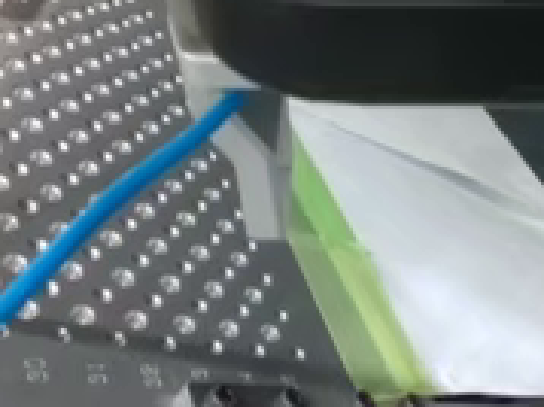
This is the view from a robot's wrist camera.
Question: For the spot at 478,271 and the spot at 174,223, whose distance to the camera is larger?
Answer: Looks like the spot at 478,271.

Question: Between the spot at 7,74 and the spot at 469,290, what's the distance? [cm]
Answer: Straight line: 26.2 cm.

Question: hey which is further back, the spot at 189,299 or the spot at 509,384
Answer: The more distant is the spot at 509,384.

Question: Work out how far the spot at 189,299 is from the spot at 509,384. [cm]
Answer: It's about 18.2 cm.

